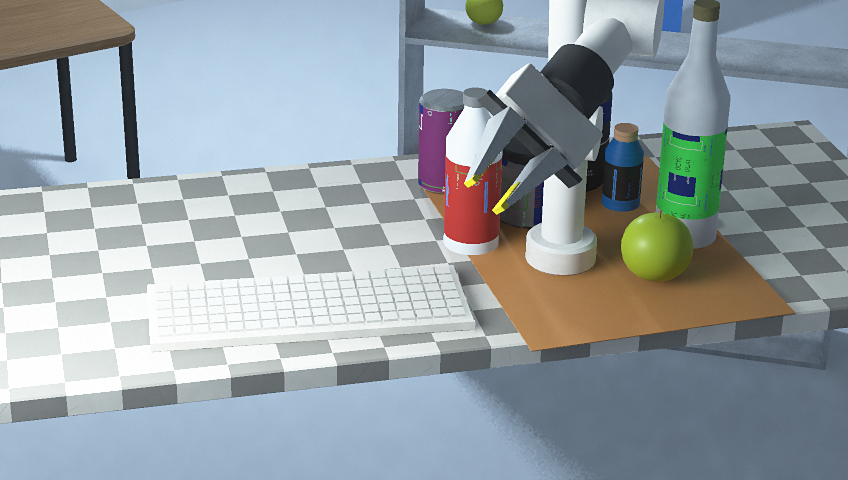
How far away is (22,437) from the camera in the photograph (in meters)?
3.27

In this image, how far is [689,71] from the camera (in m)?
2.11

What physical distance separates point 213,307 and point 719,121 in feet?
2.06

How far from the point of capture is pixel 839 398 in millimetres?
3430

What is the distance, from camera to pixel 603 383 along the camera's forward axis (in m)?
3.46

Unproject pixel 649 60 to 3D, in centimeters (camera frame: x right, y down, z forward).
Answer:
(41.4, -32.9, 331.8)

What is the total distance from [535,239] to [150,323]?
1.524 feet

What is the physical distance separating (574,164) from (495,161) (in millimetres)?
427

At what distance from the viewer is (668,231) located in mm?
2078

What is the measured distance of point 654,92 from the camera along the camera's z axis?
4.71m

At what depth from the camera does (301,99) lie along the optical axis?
182.39 inches

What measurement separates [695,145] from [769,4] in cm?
330.0

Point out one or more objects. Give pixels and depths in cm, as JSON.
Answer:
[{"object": "bottle", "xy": [477, 201], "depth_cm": 213.6}]

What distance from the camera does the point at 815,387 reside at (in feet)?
11.36

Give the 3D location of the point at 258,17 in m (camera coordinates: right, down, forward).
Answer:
(-0.470, -0.632, 5.139)

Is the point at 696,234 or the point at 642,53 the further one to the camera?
the point at 696,234

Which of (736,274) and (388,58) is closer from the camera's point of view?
(736,274)

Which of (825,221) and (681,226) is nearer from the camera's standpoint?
(681,226)
